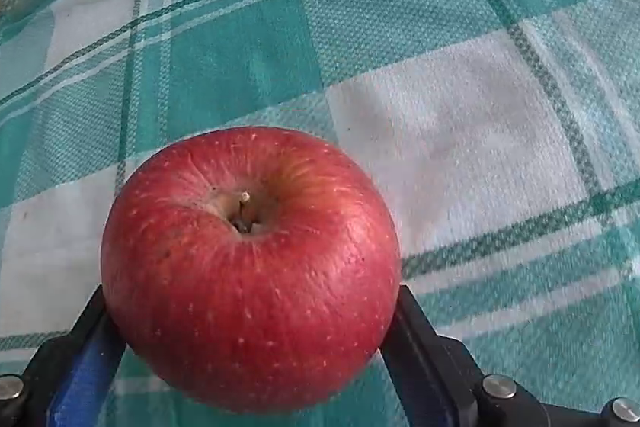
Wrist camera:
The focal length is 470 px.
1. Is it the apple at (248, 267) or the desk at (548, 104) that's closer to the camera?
The apple, it seems.
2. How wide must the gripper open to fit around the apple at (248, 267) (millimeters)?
The apple at (248, 267): about 64 mm.
